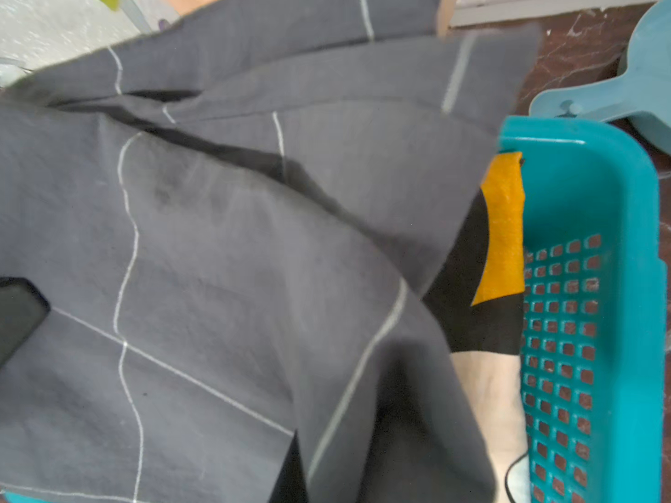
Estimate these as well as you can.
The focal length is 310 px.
[request] For this image, determine the depth of the basket at <595, 192>. Measure in centimeters. Return JSON.
[reply] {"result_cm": 16.0}
[request] If I'm looking through this camera, how far away is the spot at pixel <137, 66> in centimeters? Return JSON.
[reply] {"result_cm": 10.6}
[request] Distance from the spot at pixel <9, 355> to the basket at <595, 192> in centimeters? Return JSON.
[reply] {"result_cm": 27.7}
[request] Roughly how far is the spot at pixel <76, 451> from the spot at pixel <350, 502> in the actual scene in centimeters? Return JSON.
[reply] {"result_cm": 14.4}
